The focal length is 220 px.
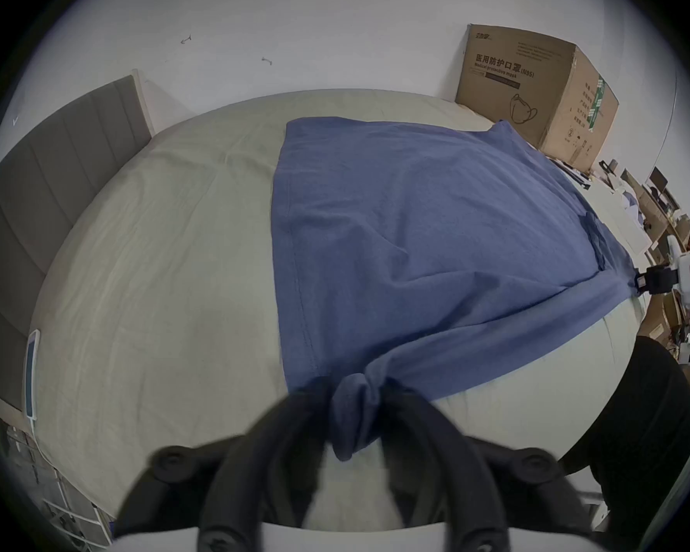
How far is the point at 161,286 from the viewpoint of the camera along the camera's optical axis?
0.498ft

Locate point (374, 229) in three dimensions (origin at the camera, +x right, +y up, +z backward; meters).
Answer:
(0.024, 0.038, -0.179)

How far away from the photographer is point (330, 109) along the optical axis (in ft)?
1.45

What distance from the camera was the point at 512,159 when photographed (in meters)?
0.34

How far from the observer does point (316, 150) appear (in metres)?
0.28

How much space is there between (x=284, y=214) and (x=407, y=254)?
116 millimetres

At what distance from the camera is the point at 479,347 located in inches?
5.59

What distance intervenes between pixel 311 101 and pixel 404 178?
54.4 centimetres

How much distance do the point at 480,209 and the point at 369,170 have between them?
0.14 metres

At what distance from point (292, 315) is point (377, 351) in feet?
0.20

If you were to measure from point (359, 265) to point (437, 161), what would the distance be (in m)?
0.23

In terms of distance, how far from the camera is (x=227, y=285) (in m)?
0.15

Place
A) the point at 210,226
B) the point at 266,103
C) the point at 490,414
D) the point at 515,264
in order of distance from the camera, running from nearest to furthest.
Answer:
1. the point at 490,414
2. the point at 515,264
3. the point at 210,226
4. the point at 266,103

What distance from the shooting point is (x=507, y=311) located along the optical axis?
15.5cm

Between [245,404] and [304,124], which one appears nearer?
[245,404]

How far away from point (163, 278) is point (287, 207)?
0.14 metres

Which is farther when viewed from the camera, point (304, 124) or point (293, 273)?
point (304, 124)

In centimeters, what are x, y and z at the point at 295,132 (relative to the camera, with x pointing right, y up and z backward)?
(-8.8, 25.2, -32.9)

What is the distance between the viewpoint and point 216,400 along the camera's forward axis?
0.347ft

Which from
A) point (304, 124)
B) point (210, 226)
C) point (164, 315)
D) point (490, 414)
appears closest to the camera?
point (490, 414)

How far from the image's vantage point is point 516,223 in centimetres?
20.2

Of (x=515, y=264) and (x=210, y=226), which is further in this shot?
(x=210, y=226)

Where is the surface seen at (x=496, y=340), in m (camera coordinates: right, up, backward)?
(0.121, -0.051, -0.143)
